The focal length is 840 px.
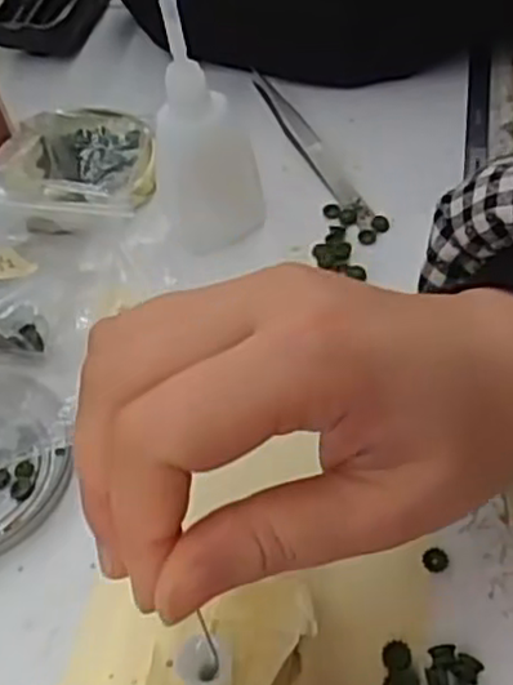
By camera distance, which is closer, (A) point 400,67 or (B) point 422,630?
(B) point 422,630

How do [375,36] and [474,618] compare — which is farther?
[375,36]

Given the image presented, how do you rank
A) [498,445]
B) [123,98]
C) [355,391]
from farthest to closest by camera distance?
[123,98]
[498,445]
[355,391]

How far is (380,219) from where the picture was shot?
37.3cm

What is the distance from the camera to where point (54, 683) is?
0.872 ft

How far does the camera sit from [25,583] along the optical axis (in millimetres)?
289

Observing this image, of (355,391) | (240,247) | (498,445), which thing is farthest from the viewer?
(240,247)

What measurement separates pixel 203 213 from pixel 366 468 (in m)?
0.19

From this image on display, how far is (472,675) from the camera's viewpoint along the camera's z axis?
24.2 centimetres

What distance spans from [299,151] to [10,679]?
0.26m

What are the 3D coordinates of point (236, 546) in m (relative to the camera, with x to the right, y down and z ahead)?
(-0.004, 0.044, 0.182)

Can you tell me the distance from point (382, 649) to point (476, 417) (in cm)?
9.9

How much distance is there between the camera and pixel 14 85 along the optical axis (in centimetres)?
49.1

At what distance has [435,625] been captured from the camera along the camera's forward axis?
0.840 feet

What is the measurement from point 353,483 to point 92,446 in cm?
5.9

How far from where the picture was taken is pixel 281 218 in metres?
0.38

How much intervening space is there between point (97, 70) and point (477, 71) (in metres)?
0.22

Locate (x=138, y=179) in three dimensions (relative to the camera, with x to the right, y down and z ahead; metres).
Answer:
(-0.053, -0.074, 0.396)

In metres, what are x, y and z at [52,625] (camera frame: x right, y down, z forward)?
(-0.066, 0.092, 0.278)

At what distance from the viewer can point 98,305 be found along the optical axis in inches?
14.29

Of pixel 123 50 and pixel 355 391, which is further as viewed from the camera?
pixel 123 50

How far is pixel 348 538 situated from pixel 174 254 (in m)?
0.21

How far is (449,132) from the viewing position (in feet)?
1.35
